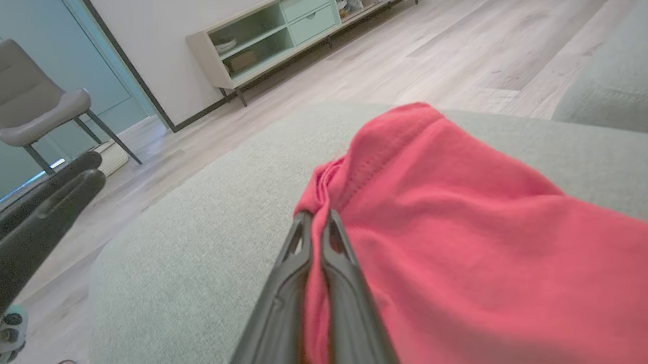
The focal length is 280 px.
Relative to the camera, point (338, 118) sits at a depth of 0.43 metres.
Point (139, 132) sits 2.51 metres from the camera.
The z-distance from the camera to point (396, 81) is 1.41 metres.
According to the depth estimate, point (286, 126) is 0.48 metres from the camera.
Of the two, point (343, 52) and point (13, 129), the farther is point (343, 52).
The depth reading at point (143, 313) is 0.25 metres.
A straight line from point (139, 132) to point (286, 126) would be 2.63 metres long.
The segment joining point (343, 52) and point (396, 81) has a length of 0.90 metres.
